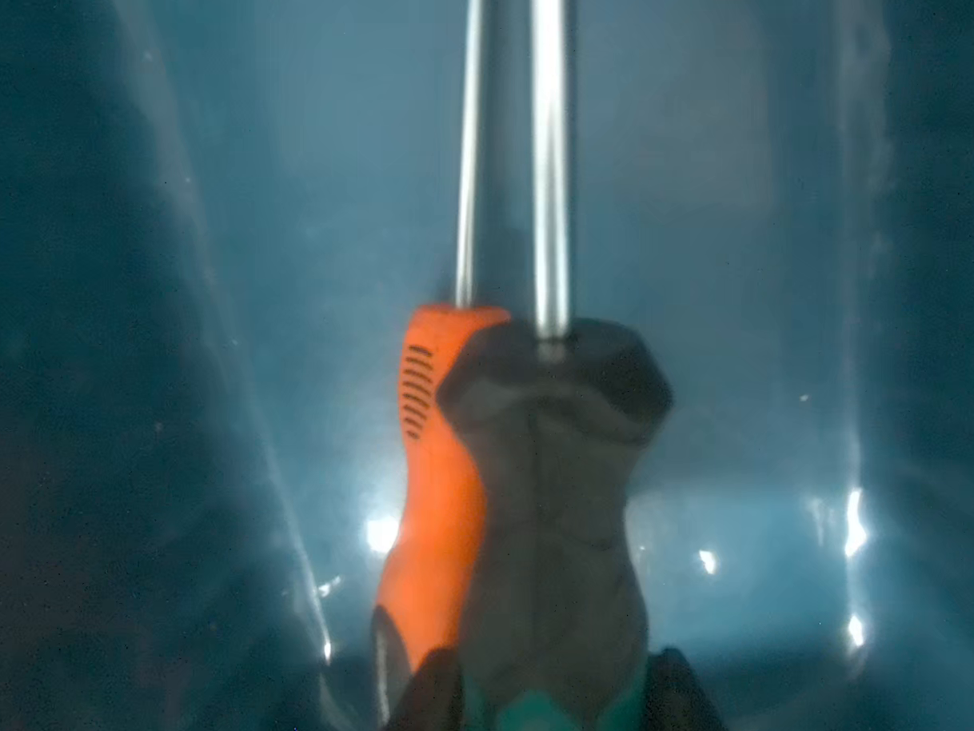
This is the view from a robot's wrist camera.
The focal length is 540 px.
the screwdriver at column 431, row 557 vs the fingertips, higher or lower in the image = Higher
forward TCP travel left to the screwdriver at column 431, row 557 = 0.5 inches
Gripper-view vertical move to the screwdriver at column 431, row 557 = Up
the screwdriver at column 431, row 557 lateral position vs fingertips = Left by 0.9 inches
